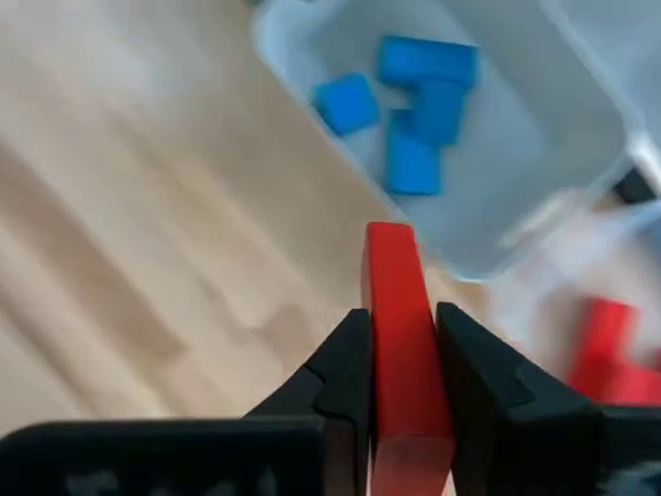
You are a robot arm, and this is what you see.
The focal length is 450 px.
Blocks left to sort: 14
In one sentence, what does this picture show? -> A black gripper holds a red block above a wooden surface, near a pale bin with blue blocks in it.
in the picture how much farther away point [285, 341] is than point [413, 310]
Give it in m. Round it. -> 0.23 m
What distance separates point [426, 31] from the camera, in m? Round it. -> 0.31 m
farther from camera: the red bar at [398, 338] than point [172, 139]? -> No
How far is point [417, 325] from me, looking through this camera, in m? Round it. -> 0.09 m
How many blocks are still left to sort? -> 14 blocks
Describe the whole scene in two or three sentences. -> A dark two-fingered gripper at the bottom of the view is holding a long red block over a light wood surface. Beyond it is a pale, rounded container with several blue blocks inside. More red pieces lie blurred at the right edge.
